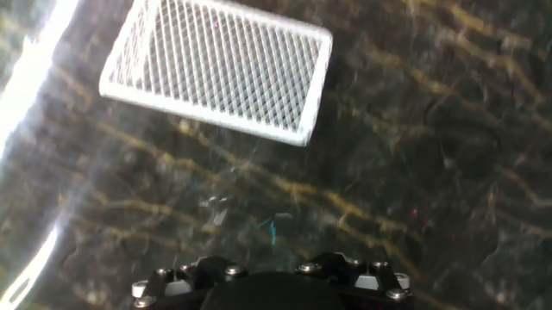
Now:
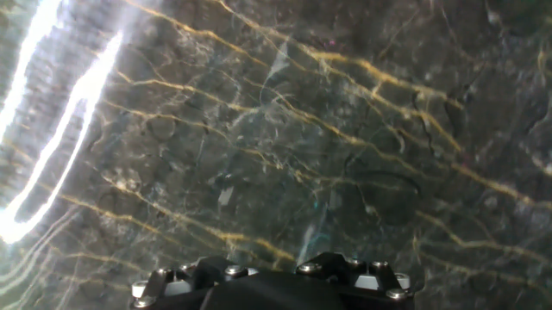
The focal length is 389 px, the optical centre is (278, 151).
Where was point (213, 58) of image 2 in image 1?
[190, 186]
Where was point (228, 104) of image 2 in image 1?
[202, 228]
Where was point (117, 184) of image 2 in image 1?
[86, 299]
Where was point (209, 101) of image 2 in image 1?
[183, 224]
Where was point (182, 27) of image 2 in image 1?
[162, 157]
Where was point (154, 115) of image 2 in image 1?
[129, 235]
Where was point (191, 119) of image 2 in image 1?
[164, 240]
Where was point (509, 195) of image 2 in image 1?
out of view
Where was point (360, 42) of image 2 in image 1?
[328, 179]
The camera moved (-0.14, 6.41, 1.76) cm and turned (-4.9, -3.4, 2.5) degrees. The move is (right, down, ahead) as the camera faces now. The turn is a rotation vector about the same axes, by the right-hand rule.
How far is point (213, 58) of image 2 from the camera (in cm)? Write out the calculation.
In image 1: (190, 186)
Lens distortion: small
Corrected for the turn = (190, 186) rotated by (4.9, 3.4, -2.5) degrees = (215, 156)
Shift in y = 156 - 58 = 98 px
Pixels from centre = 156 - 151 = 5 px
Depth = (focal length · move down - pixels from centre · move ahead) / shift = (389 · 6.41 - 5 · 1.76) / 98 = (2493.49 - 8.8) / 98 = 2484.69 / 98 = 25.4 cm
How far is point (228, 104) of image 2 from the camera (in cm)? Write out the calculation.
In image 1: (202, 228)
Lens distortion: small
Corrected for the turn = (202, 228) rotated by (4.9, 3.4, -2.5) degrees = (229, 196)
Shift in y = 196 - 104 = 92 px
Pixels from centre = 196 - 151 = 45 px
Depth = (focal length · move down - pixels from centre · move ahead) / shift = (389 · 6.41 - 45 · 1.76) / 92 = (2493.49 - 79.2) / 92 = 2414.29 / 92 = 26.2 cm
